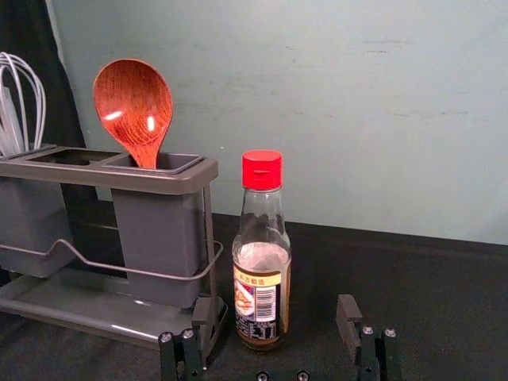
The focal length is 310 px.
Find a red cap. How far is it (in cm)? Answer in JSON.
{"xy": [262, 164], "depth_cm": 21.1}
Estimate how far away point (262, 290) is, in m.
0.236
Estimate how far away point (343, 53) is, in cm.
66.9
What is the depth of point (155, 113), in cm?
25.5
